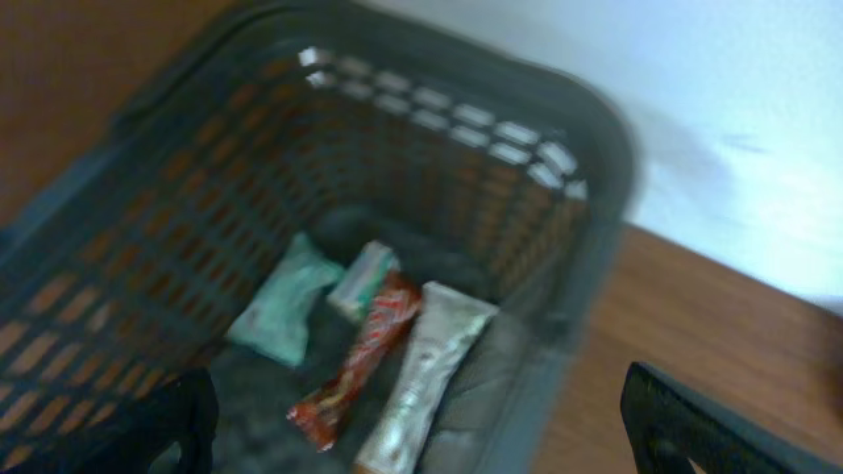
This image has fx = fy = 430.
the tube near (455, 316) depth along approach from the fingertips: 28.0 cm
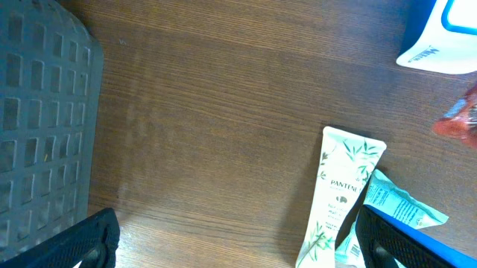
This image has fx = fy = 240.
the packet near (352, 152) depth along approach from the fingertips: 18.5 cm
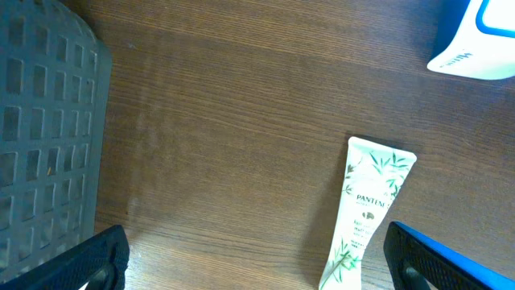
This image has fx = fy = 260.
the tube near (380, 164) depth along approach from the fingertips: 18.5 cm
